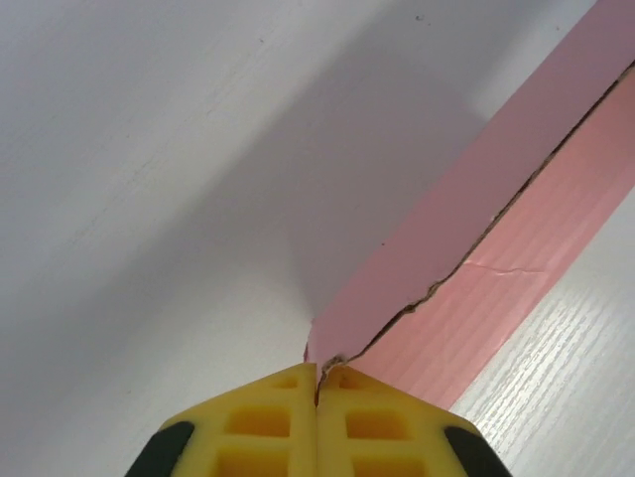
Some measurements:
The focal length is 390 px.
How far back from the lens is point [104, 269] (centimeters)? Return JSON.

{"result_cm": 21.3}

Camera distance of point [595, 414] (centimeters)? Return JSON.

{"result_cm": 20.0}

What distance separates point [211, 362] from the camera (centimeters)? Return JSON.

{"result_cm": 20.6}

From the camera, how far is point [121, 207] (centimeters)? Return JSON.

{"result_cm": 21.7}

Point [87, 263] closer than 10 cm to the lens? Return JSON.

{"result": false}

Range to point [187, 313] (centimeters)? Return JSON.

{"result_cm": 21.0}

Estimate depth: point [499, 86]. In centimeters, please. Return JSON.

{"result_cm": 22.3}

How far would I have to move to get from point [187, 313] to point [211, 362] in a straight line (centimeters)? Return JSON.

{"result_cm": 2.9}

